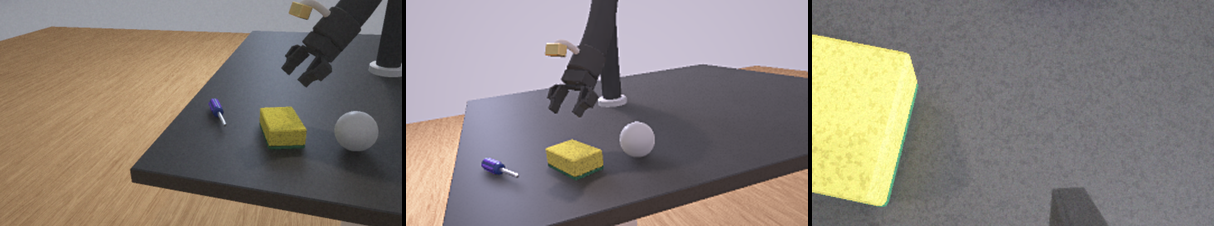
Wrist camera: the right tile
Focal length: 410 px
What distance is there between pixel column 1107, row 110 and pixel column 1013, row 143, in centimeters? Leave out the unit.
5.1

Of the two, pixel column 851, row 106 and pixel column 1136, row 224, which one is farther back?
pixel column 1136, row 224

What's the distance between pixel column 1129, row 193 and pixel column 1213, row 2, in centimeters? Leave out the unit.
11.9

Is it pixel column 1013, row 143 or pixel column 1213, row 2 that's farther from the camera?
pixel column 1213, row 2

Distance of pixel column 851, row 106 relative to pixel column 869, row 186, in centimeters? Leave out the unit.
3.3

